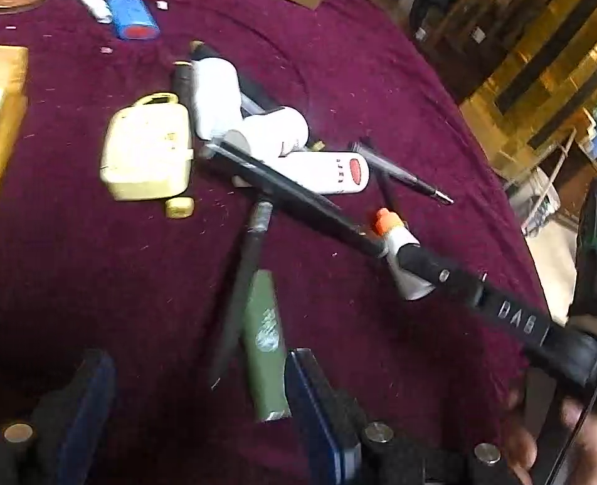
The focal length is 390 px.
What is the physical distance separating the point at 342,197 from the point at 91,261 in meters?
0.191

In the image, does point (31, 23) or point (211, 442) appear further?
point (31, 23)

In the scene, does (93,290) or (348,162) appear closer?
(93,290)

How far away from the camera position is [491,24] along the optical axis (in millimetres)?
2845

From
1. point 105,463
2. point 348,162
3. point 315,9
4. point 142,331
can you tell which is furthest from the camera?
point 315,9

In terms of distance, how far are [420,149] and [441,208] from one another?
86mm

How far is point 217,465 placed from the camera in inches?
6.17

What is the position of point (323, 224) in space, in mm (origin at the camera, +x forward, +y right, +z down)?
(260, 17, -12)

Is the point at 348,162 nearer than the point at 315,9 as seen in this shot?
Yes

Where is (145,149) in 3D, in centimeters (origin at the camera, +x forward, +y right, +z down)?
(20.1, -8.4, -5.4)

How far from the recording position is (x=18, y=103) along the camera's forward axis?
172mm

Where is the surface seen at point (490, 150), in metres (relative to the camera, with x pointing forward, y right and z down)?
(2.060, 1.170, -0.532)

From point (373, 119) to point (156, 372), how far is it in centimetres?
34.2

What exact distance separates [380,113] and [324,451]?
0.402m

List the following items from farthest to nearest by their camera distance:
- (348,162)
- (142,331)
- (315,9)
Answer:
1. (315,9)
2. (348,162)
3. (142,331)

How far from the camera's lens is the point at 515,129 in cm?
194.9

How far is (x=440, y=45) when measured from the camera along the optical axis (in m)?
3.061

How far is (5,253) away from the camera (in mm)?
151

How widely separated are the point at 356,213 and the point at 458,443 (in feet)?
0.627

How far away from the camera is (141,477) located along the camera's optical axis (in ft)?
0.447

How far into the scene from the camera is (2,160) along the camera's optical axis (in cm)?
15.8

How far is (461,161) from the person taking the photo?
473mm

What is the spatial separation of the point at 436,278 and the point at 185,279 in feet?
0.497
